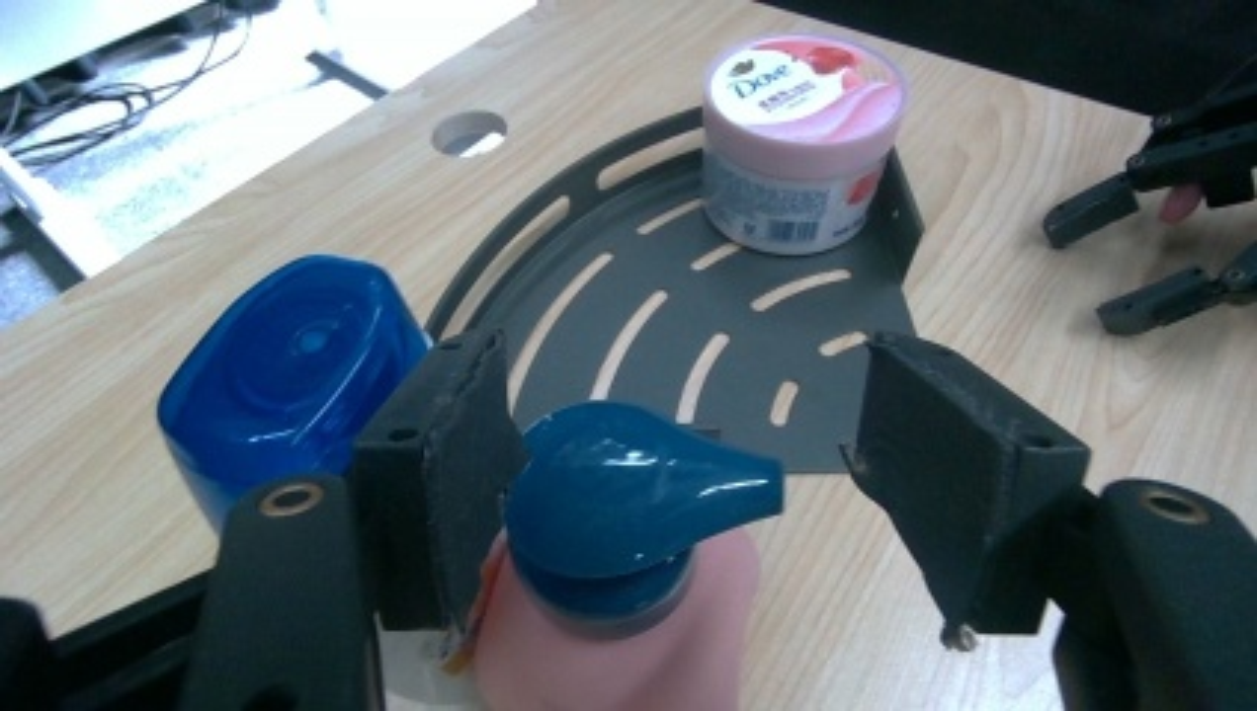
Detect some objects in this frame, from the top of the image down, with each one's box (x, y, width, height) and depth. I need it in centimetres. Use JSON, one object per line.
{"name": "pink Dove jar", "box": [703, 36, 201, 219], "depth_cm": 28.7}
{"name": "gray slotted corner shelf", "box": [427, 110, 495, 364], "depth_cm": 33.0}
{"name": "blue plastic bottle", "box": [157, 255, 273, 275], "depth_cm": 10.4}

